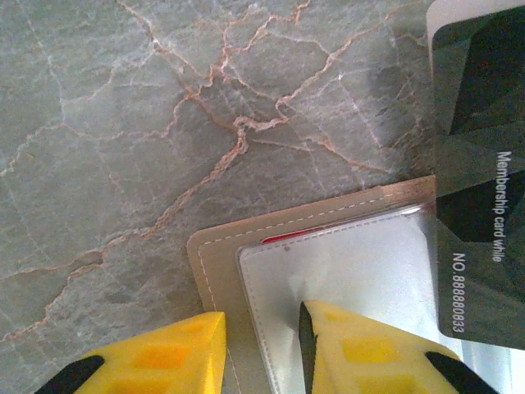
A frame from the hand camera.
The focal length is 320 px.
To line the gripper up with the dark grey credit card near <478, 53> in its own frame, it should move 4.7 cm to the right and 7.0 cm up.
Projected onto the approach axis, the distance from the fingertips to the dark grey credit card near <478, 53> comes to 0.9 cm.
